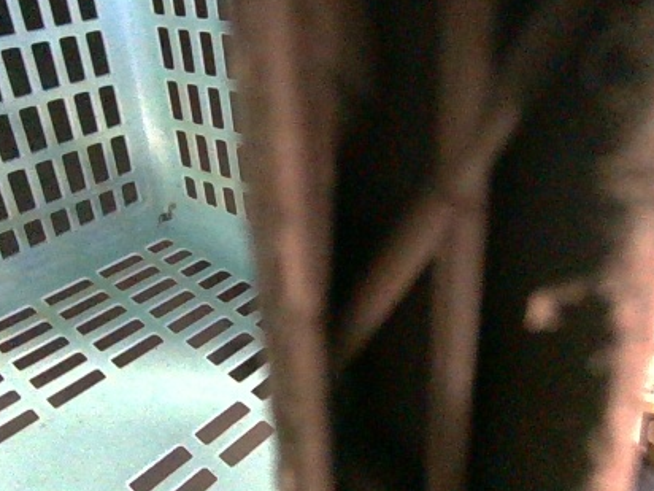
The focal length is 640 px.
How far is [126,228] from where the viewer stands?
34.4 centimetres

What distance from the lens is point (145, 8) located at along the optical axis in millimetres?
296

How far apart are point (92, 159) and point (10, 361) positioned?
102 millimetres

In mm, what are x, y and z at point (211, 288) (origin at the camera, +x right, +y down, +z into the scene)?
(-56, 21, 318)

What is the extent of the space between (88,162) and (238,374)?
0.13 metres

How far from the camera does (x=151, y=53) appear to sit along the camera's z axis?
0.999ft

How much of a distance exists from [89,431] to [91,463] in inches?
0.58

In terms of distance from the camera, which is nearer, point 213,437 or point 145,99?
point 213,437

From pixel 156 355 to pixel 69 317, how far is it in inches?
2.13

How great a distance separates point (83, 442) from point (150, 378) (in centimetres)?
3.6

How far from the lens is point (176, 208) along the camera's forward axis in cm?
34.4

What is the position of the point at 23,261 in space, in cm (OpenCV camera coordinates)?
(-14.5, 0.7, 31.1)

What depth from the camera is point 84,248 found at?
0.33 metres

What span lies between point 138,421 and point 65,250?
112 millimetres

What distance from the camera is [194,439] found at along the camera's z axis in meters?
0.25

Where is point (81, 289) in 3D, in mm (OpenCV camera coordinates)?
(-122, 22, 324)

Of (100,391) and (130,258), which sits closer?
(100,391)

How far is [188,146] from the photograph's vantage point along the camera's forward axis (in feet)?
1.05

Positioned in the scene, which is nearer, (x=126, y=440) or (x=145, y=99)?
(x=126, y=440)

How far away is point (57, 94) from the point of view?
0.30 m

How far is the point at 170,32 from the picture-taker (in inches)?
11.55
